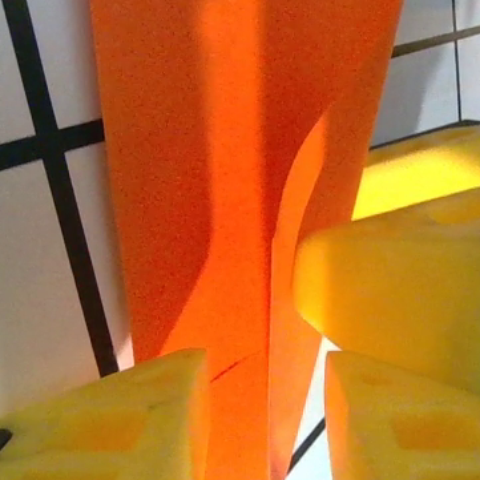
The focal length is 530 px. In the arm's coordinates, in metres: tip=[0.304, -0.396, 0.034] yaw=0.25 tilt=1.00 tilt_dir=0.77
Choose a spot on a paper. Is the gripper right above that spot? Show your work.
Paper: pixel (234, 101)
Spot straight below the gripper: (179, 350)
Error right in the picture ≈ 0.013 m
Error up in the picture ≈ 0.051 m
Picture right, in the arm's axes = (cos(yaw), sin(yaw)) = (cos(0.25), sin(0.25)) = (0.969, 0.247)
Picture up, in the arm's axes = (-sin(yaw), cos(yaw)) = (-0.247, 0.969)
Move = error right * picture right + error up * picture up = 0.013 * (0.969, 0.247) + 0.051 * (-0.247, 0.969) = (0.000, 0.053) m
Goal = tip + move = (0.304, -0.396) + (0.000, 0.053) = (0.304, -0.343) m
Distance to move = sqrt(0.000^2 + 0.053^2) = 0.053 m
Lined up (within 0.02 m)? 0.053 >= 0.02, so no
